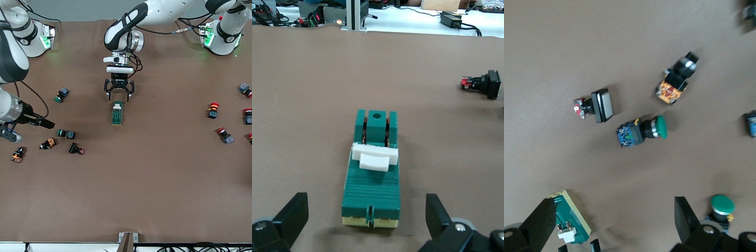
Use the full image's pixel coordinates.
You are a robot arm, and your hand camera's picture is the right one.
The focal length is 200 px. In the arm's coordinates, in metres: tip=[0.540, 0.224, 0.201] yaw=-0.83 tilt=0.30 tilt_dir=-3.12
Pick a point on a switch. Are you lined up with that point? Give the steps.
Switch: pixel (570, 218)
Where the gripper would land: (643, 127)
Gap right in the picture ≈ -0.147 m
Gap up in the picture ≈ -0.205 m
Picture right, in the arm's axes = (cos(yaw), sin(yaw)) = (cos(-0.83), sin(-0.83)) = (0.675, -0.738)
Picture up, in the arm's axes = (-sin(yaw), cos(yaw)) = (0.738, 0.675)
Move = gap right × picture right + gap up × picture up = -0.147 × (0.675, -0.738) + (-0.205) × (0.738, 0.675) = (-0.251, -0.030) m
Goal = tip + move = (0.540, 0.224) + (-0.251, -0.030) = (0.289, 0.194) m
Length of the move = √((-0.251)² + (-0.030)²) = 0.253 m
Lined up (within 0.02 m)? 0.253 ≥ 0.02, so no
